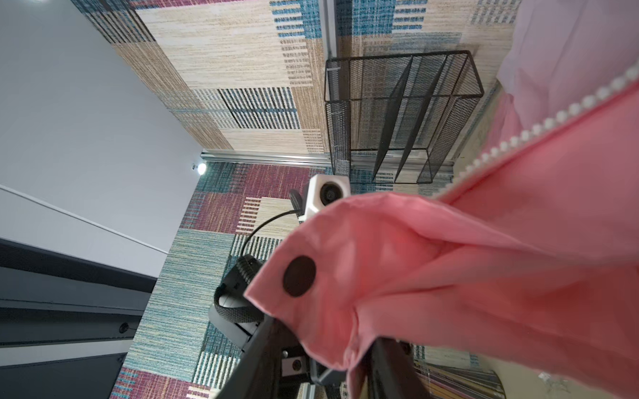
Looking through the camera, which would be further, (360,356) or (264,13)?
(264,13)

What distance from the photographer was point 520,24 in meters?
0.338

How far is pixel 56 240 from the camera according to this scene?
1.473 meters

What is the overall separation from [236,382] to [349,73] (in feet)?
1.943

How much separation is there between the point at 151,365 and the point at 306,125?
796mm

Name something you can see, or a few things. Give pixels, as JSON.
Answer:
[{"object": "dark snap", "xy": [299, 276]}]

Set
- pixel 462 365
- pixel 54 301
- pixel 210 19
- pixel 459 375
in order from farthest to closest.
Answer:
pixel 54 301, pixel 462 365, pixel 210 19, pixel 459 375

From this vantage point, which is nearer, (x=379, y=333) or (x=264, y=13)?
(x=379, y=333)

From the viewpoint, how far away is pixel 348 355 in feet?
0.290

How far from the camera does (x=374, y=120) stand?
2.301ft

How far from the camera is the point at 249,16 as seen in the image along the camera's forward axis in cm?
50.8

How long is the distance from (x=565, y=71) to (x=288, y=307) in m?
0.401

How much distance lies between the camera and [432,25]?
19.06 inches

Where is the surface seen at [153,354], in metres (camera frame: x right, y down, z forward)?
(-0.476, 0.417, 0.716)

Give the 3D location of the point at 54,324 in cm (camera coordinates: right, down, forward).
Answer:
(-235.4, 104.0, 223.0)

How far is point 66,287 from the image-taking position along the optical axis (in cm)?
200.8

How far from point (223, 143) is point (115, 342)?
1984 millimetres

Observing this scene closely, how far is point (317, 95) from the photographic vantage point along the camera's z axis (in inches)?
26.35
